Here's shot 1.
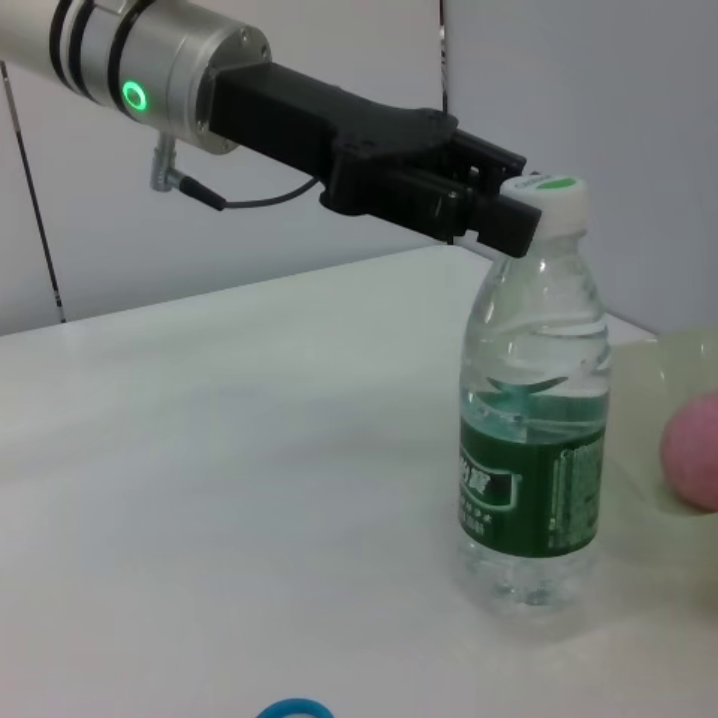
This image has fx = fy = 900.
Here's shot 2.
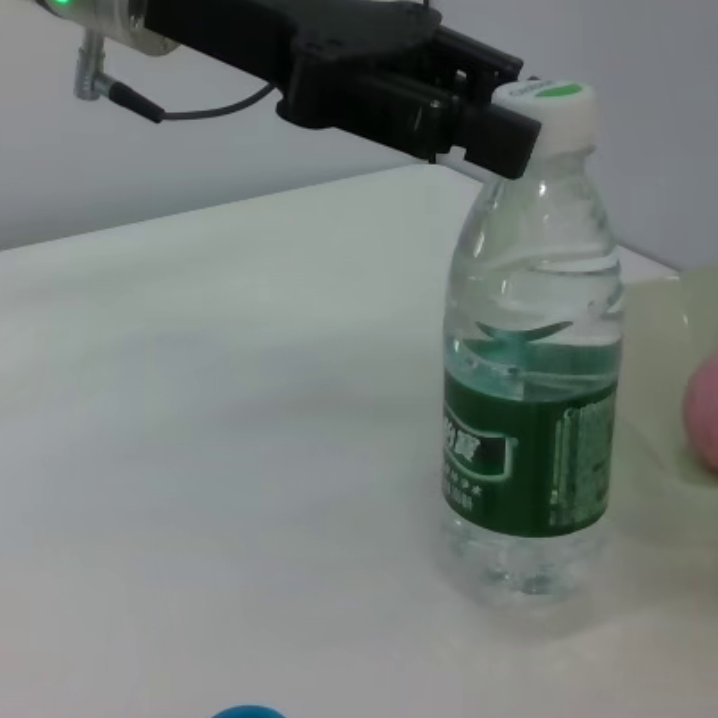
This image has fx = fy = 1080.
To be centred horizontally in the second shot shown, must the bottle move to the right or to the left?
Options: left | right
left
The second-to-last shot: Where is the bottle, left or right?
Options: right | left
right
